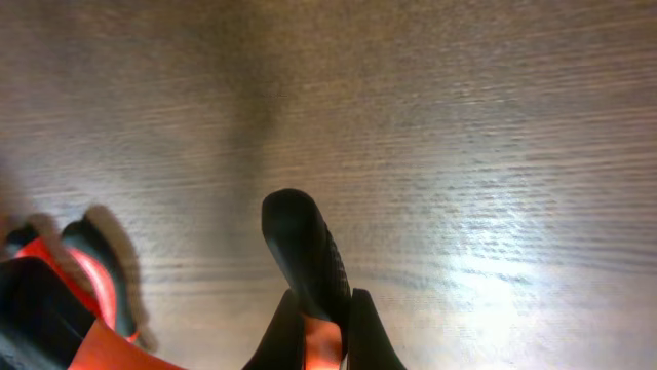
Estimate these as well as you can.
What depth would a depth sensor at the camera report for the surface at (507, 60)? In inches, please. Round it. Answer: 5
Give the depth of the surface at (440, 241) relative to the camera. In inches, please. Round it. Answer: 6
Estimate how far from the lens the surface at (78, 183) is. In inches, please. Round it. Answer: 6
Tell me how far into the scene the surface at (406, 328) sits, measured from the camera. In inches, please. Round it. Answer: 7
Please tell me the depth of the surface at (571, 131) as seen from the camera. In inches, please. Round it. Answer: 5
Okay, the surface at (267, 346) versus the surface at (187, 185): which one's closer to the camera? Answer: surface at (267, 346)
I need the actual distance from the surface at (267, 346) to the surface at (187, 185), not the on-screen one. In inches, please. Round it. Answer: 4
